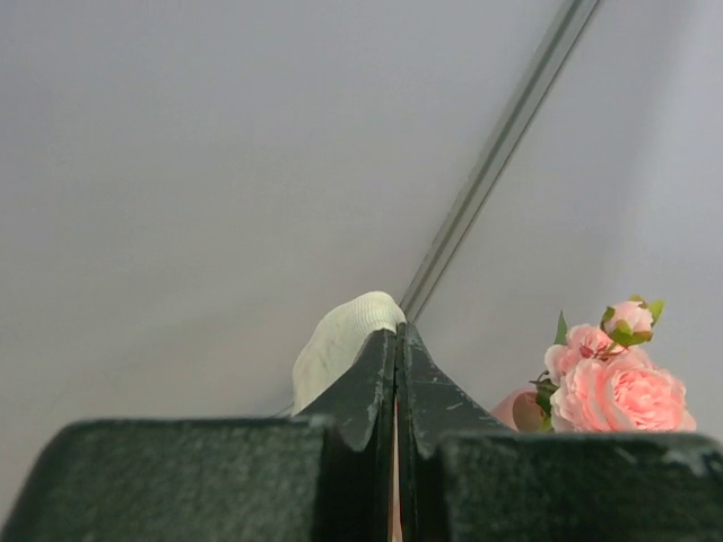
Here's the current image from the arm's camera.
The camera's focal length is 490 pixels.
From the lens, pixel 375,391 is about 9.1 centimeters away.
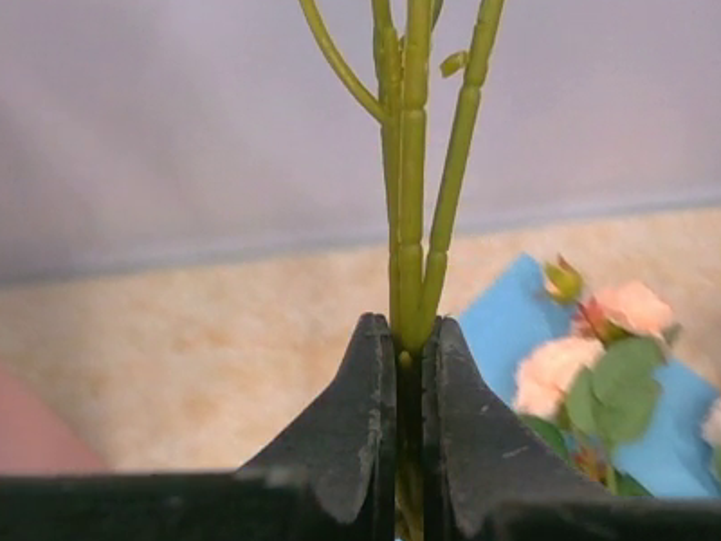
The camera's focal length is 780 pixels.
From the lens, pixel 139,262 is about 61.6 centimeters away.
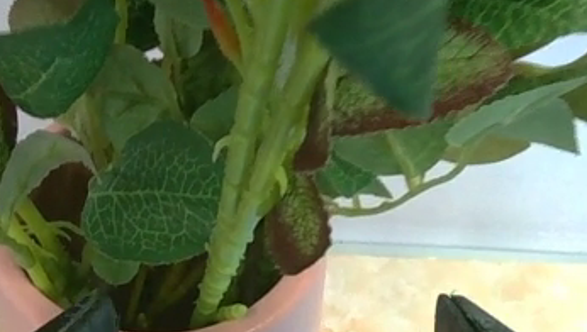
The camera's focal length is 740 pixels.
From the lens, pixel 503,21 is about 10.7 centimeters away.
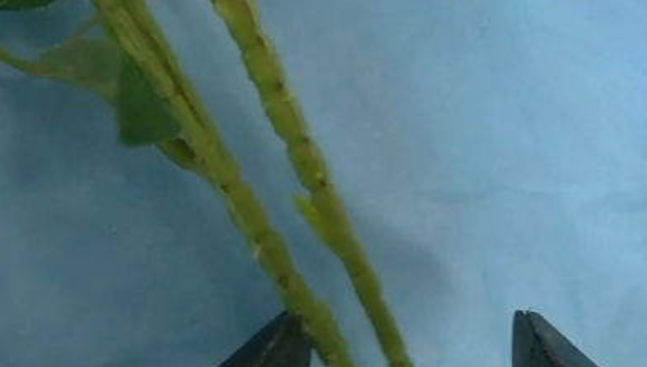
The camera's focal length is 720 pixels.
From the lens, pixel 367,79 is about 16.0 centimeters away.
